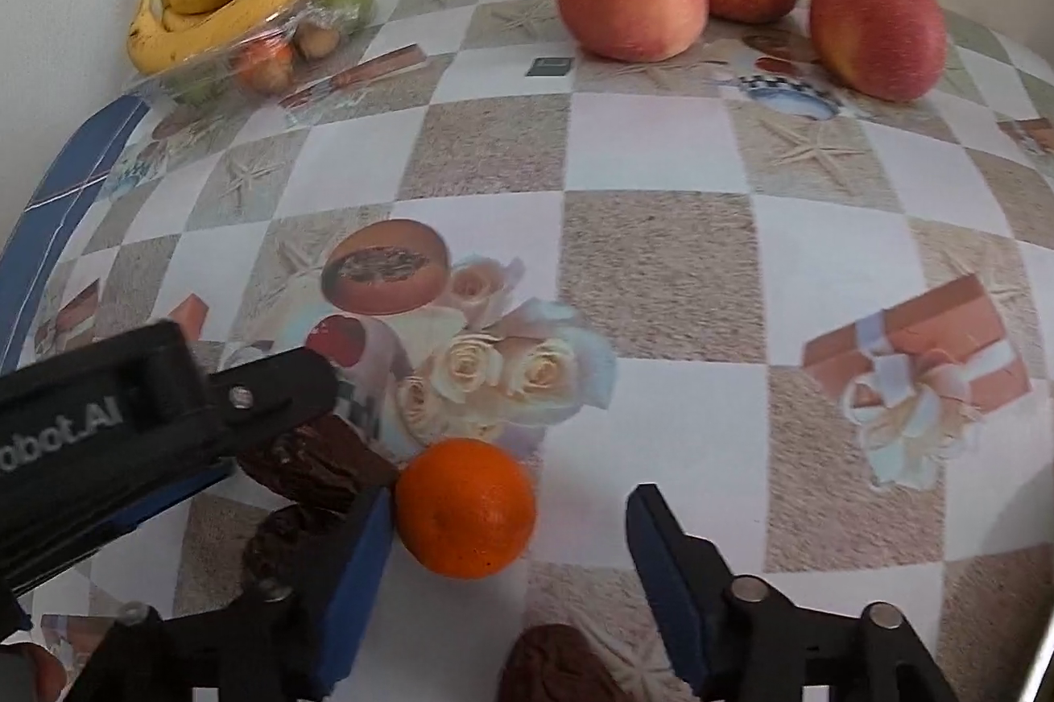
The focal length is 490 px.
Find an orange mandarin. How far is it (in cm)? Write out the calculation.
Position in the image: (465, 507)
Endpoints: (394, 510), (537, 507)
Size in pixels = √((537 − 394)² + (510 − 507)²) = 143 px
Real size ≈ 3.4 cm
Distance = focal length × real size / size in pixels = 490 × 3.4 / 143 = 11.7 cm
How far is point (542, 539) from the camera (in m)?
0.127
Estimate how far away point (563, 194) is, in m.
0.162
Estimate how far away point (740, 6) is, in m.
0.181
